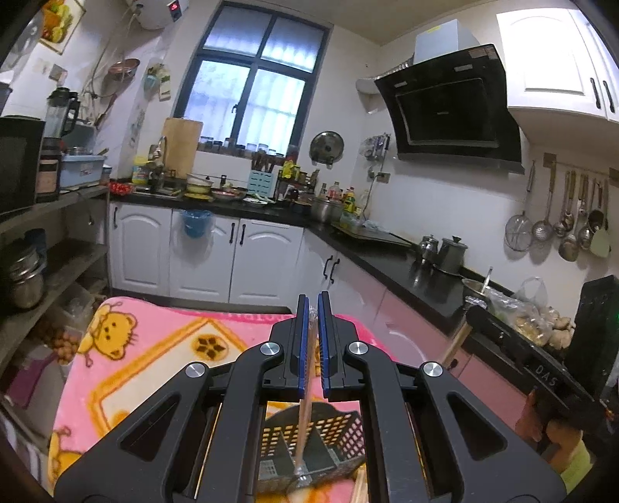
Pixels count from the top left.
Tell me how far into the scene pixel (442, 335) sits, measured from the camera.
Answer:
53.7 cm
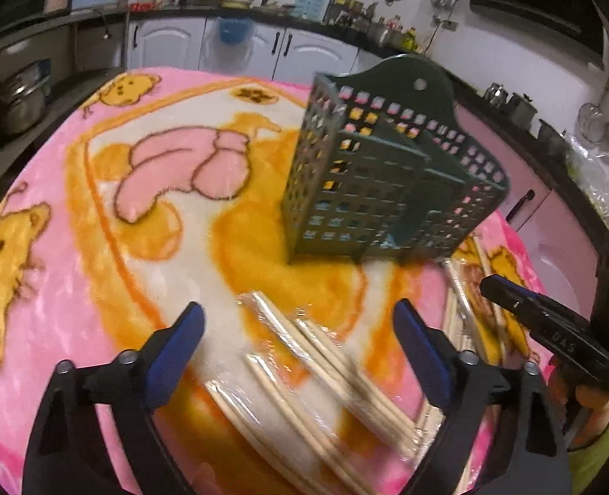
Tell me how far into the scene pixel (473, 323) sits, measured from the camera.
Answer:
19.9 cm
